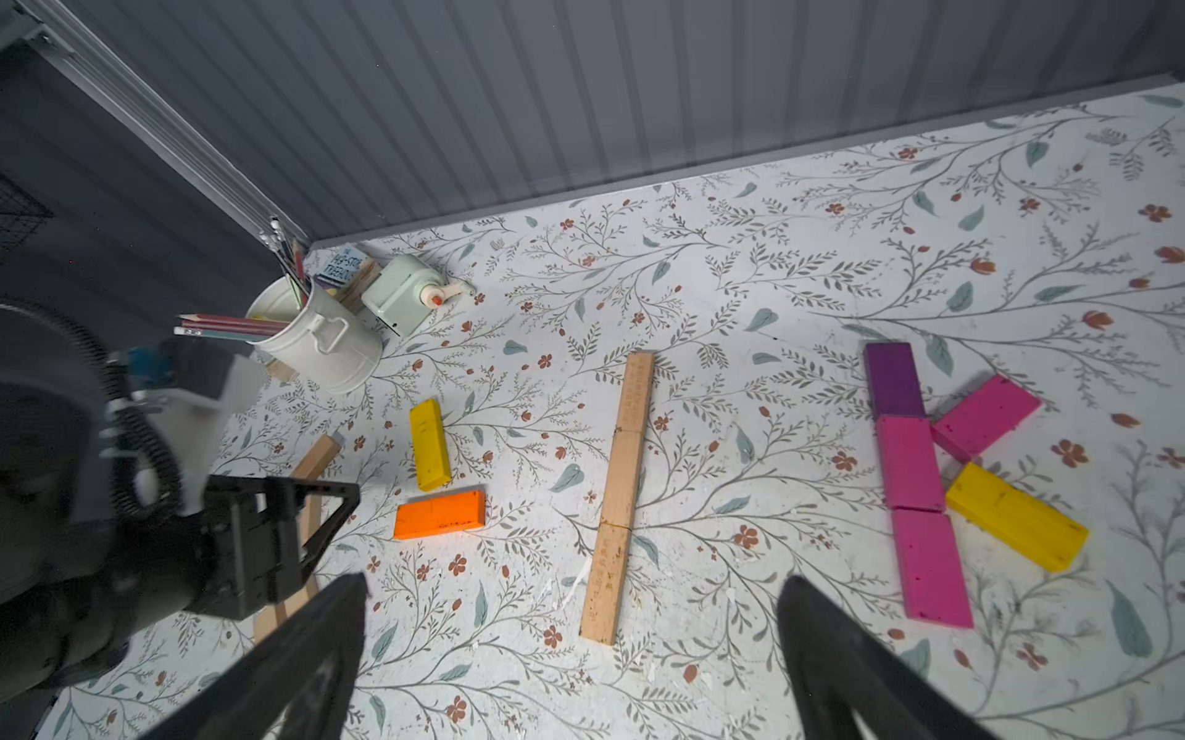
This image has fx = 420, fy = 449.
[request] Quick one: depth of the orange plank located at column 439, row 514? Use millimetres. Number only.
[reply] 391
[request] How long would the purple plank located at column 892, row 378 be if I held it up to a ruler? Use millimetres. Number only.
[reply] 57
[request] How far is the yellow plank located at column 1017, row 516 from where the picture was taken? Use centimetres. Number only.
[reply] 25.6
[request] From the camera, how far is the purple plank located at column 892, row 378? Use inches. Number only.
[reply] 12.5
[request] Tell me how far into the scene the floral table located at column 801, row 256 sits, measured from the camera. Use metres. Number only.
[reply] 0.412
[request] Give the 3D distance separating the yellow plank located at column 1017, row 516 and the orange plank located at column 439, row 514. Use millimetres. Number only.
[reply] 425
